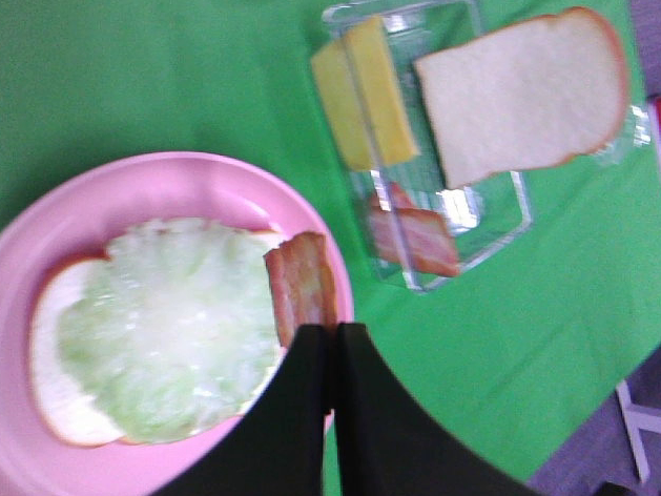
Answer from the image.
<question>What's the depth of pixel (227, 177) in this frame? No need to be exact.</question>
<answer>0.30 m.</answer>
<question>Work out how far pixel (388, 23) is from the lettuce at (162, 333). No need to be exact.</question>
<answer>0.28 m.</answer>
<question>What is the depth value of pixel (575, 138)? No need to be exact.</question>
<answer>0.35 m.</answer>
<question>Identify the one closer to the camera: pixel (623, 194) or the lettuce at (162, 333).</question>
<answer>The lettuce at (162, 333).</answer>
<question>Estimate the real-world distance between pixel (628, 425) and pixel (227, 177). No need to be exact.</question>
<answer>2.17 m.</answer>
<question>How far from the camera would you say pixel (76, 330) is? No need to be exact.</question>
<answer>0.25 m.</answer>
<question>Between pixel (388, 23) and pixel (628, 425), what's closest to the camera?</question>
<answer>Pixel (388, 23).</answer>
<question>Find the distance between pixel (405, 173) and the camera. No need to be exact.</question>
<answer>0.40 m.</answer>
